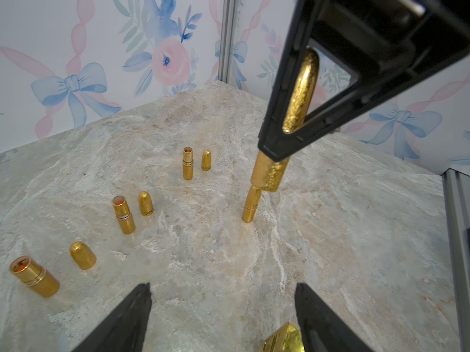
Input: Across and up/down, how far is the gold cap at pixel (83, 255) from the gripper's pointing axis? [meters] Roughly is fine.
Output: left 0.17 m, down 0.10 m
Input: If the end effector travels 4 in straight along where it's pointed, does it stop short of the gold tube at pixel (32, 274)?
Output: no
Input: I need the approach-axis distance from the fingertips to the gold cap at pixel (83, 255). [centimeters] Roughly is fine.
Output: approx. 11 cm
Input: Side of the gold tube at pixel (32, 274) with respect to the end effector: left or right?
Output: left
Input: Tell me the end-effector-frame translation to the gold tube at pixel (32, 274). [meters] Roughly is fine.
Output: left 0.19 m, down 0.08 m, forward 0.07 m
